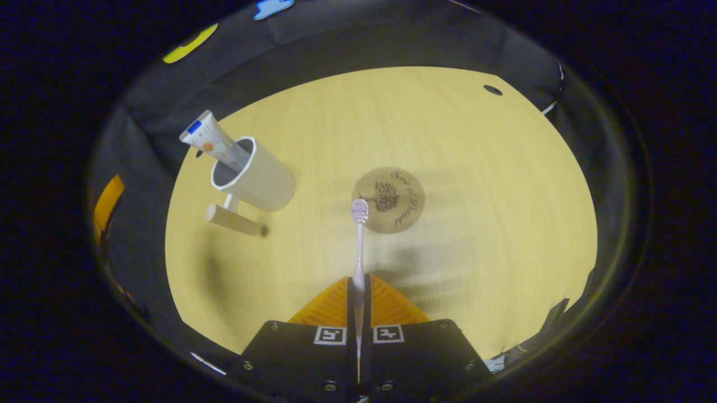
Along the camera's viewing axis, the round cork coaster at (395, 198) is 213 mm out.
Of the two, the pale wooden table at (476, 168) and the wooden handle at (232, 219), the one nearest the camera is the wooden handle.
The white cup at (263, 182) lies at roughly 180 mm from the camera.
